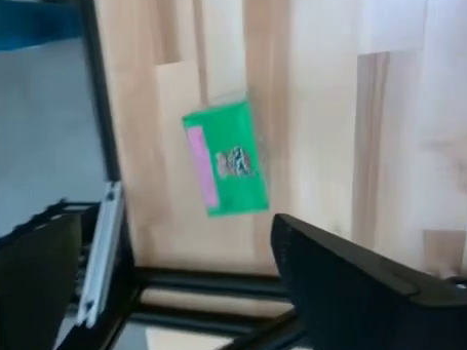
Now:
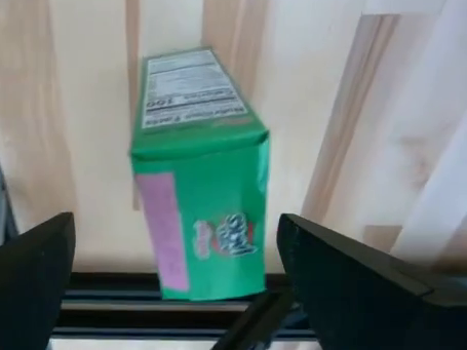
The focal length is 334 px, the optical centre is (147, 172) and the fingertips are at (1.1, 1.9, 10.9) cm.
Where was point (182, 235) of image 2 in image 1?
[210, 163]
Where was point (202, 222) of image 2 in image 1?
[219, 153]
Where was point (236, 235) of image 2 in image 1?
[239, 160]
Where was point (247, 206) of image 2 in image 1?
[241, 142]
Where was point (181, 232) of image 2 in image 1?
[210, 161]
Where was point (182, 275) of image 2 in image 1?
[213, 193]
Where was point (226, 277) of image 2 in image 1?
[239, 192]
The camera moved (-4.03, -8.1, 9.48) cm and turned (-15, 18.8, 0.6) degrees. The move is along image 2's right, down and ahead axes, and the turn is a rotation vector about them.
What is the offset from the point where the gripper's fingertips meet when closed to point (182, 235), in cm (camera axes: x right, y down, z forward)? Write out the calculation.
Match in image 1: (210, 163)
Lens distortion: small
Corrected for the turn = (210, 163) rotated by (15, -18.8, -0.6) degrees = (98, 72)
Shift in y = 72 - 235 = -163 px
Pixels from centre = 72 - 172 = -100 px
Depth = (focal length * move down - pixels from centre * move ahead) / shift = (334 * (-8.1) - (-100) * 9.48) / (-163) = (-2705.4 - (-948)) / (-163) = -1757.4 / (-163) = 10.8 cm
Right of the camera = (x - centre x) * depth / focal length = (182 - 147) * 10.8 / 334 = 1.1 cm
Down from the camera = (y - centre y) * depth / focal length = (235 - 172) * 10.8 / 334 = 2.0 cm
Offset = (right, down, depth) - fingertips = (1.1, 2.0, 10.8) - (1.1, 1.9, 10.9) = (0.0, 0.1, -0.1) cm
Is that point where the fingertips would close? yes
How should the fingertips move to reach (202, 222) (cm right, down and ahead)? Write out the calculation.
Match in image 1: (219, 153)
Lens distortion: small
Corrected for the turn = (219, 153) rotated by (15, -18.8, -0.6) degrees = (108, 62)
Shift in y = 62 - 222 = -160 px
Pixels from centre = 62 - 172 = -110 px
Depth = (focal length * move down - pixels from centre * move ahead) / shift = (334 * (-8.1) - (-110) * 9.48) / (-160) = (-2705.4 - (-1042.8)) / (-160) = -1662.6 / (-160) = 10.4 cm
Right of the camera = (x - centre x) * depth / focal length = (202 - 147) * 10.4 / 334 = 1.7 cm
Down from the camera = (y - centre y) * depth / focal length = (222 - 172) * 10.4 / 334 = 1.6 cm
Offset = (right, down, depth) - fingertips = (1.7, 1.6, 10.4) - (1.1, 1.9, 10.9) = (0.6, -0.3, -0.5) cm
Is that point where the fingertips would close? yes
